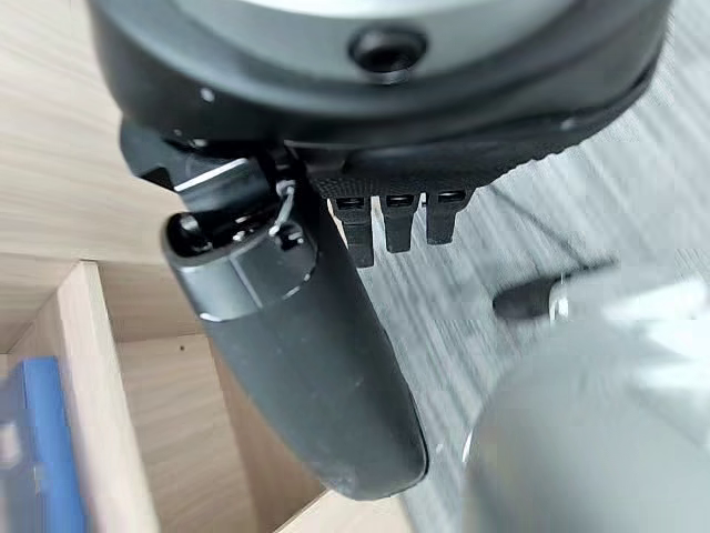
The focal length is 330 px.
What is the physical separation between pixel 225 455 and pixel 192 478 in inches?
2.95

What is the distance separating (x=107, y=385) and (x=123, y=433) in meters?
0.052

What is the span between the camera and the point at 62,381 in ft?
1.250

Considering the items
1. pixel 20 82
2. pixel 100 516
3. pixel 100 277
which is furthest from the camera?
pixel 100 277

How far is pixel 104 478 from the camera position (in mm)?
325

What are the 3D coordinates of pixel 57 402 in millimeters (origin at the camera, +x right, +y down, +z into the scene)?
(-334, 140, 375)

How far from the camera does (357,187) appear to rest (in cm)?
7.3

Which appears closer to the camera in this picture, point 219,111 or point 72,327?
point 219,111

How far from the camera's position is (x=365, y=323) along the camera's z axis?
0.211 ft

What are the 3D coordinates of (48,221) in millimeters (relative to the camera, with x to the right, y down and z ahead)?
(-298, -55, 326)

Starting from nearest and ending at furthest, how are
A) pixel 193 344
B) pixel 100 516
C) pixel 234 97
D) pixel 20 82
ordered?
pixel 234 97
pixel 20 82
pixel 100 516
pixel 193 344

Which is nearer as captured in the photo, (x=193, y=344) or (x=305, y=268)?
(x=305, y=268)

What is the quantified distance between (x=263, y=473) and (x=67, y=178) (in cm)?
59.0

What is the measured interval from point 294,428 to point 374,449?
1.8 centimetres

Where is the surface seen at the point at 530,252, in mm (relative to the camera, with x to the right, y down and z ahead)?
(286, -41, 545)

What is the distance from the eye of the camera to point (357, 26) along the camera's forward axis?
3.9 centimetres

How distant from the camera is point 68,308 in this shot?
0.380 metres

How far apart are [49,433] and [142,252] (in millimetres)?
219

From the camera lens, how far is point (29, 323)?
425 millimetres

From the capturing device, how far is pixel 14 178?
28.0cm

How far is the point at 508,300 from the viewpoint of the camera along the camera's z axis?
0.550 metres

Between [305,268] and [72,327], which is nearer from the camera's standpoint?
[305,268]

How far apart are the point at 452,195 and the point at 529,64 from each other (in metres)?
0.079
